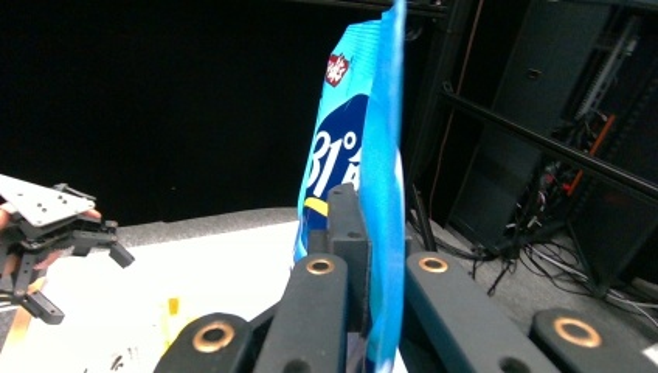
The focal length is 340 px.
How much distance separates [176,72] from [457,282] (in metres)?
1.177

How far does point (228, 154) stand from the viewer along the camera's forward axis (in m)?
1.281

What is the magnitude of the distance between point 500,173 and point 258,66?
111.9 centimetres

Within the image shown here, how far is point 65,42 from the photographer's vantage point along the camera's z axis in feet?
2.949

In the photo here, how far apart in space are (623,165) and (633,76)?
0.398 metres

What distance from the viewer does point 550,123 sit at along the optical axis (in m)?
1.287

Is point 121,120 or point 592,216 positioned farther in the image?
point 592,216

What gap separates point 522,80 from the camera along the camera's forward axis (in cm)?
131.6

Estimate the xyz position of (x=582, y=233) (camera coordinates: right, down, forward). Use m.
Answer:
(1.271, 0.230, 1.666)

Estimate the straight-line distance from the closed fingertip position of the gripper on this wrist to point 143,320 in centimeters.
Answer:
43.3

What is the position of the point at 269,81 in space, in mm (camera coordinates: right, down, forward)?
(-211, -383, 1216)

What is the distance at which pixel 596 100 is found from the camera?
159.2 cm

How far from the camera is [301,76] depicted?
1.268m

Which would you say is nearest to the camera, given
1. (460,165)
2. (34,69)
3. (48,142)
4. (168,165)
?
(34,69)

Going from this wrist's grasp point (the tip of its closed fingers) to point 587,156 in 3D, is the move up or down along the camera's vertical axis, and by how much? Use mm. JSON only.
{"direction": "up", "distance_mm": 96}

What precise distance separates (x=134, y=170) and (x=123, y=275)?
0.764 m

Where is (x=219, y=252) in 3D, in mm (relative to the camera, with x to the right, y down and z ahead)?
(-180, 108, 562)

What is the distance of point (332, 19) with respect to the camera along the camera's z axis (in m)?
1.213

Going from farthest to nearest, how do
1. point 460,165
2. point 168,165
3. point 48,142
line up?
point 460,165 → point 168,165 → point 48,142

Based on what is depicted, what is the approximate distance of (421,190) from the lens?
1.667 metres

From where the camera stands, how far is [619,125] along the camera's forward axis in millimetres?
1556

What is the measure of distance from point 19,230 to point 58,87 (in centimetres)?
79.2

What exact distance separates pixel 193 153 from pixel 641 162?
1.774 meters

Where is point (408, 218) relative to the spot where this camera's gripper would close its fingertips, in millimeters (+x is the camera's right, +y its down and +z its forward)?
(409, 150, 1625)

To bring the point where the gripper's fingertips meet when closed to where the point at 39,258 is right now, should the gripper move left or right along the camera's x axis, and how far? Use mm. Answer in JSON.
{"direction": "left", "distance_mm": 331}

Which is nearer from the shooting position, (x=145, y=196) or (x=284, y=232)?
(x=284, y=232)

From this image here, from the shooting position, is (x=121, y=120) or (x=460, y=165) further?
(x=460, y=165)
